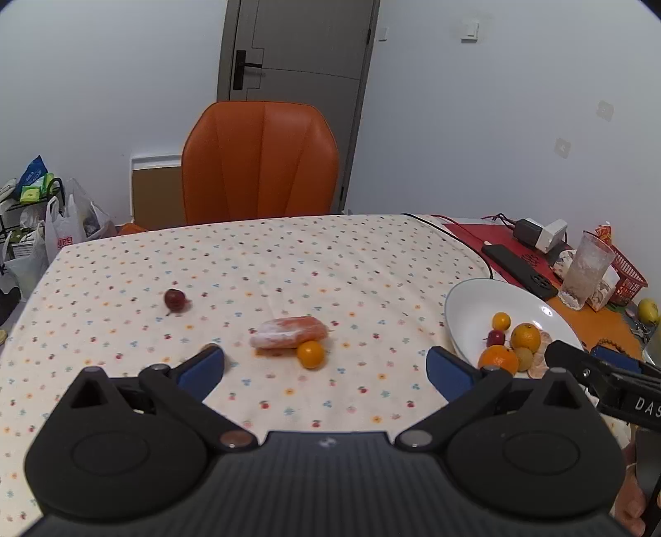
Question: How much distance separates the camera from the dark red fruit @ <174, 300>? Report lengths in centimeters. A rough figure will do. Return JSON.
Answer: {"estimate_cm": 30}

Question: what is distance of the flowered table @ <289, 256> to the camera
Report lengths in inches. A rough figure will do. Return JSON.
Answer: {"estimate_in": 16}

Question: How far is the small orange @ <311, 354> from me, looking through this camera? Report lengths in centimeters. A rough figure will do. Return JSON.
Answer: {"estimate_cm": 27}

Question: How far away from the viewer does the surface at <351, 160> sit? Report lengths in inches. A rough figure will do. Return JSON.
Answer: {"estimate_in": 77}

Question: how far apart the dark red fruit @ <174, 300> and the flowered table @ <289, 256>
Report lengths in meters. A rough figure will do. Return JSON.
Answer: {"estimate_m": 0.17}

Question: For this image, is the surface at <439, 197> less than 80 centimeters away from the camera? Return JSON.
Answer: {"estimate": false}

